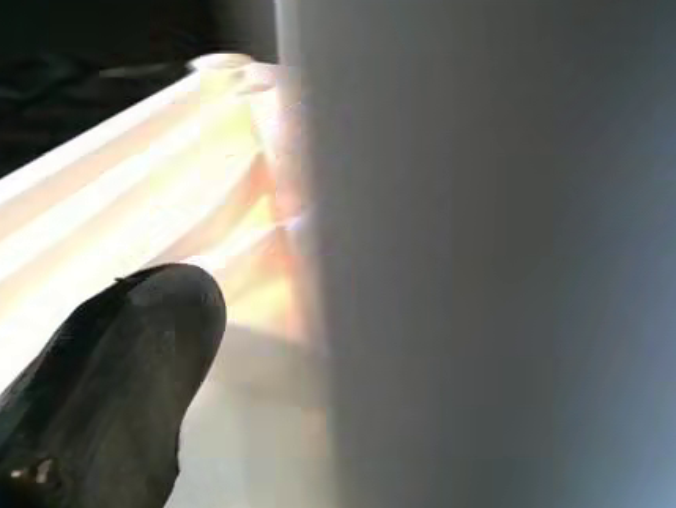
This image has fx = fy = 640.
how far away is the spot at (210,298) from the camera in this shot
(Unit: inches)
Approximately 3.5 in.
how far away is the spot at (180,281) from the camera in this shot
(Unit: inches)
Approximately 3.4 in.
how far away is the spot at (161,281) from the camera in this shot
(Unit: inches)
Approximately 3.3 in.
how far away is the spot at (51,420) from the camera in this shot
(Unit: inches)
Approximately 2.4 in.
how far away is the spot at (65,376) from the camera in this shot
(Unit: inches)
Approximately 2.6 in.
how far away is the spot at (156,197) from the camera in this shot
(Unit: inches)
Approximately 14.8 in.
